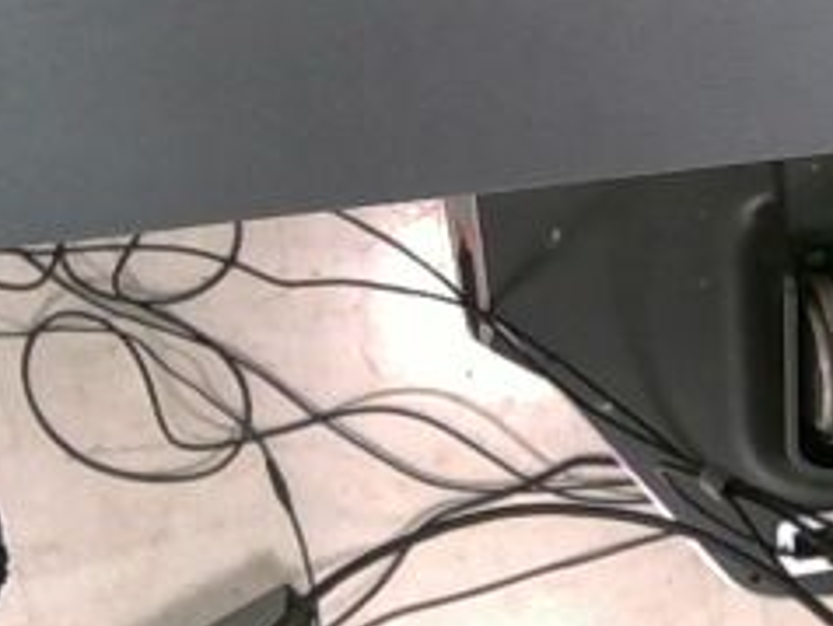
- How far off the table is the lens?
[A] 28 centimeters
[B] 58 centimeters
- A
